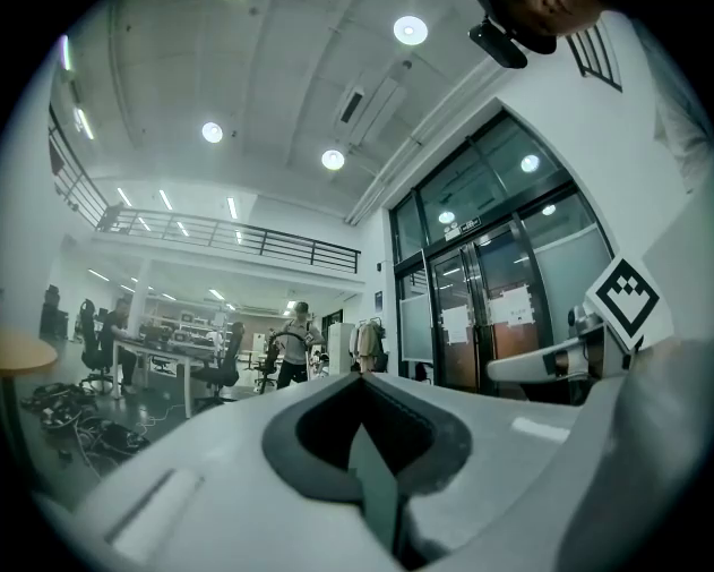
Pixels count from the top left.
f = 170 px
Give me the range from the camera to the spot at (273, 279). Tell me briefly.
It's 3.49 meters away.
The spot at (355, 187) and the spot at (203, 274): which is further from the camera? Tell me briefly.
The spot at (355, 187), it's more distant.
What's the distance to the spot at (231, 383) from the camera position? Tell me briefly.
Estimated at 1.66 meters.
